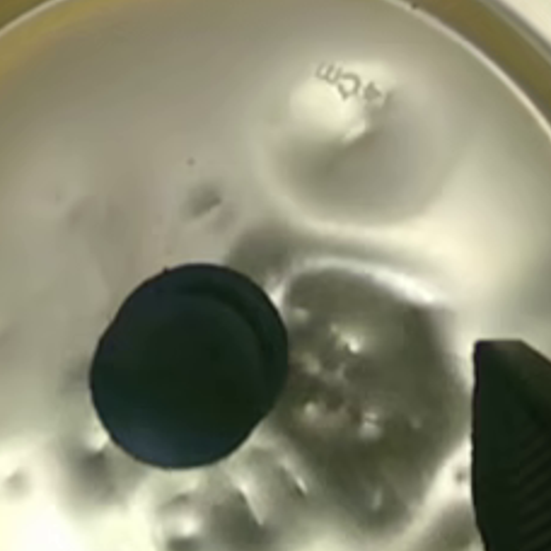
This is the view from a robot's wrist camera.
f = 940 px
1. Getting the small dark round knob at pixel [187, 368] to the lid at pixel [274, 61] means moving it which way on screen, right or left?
Right.
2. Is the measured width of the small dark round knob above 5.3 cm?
No.
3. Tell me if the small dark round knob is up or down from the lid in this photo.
Down.
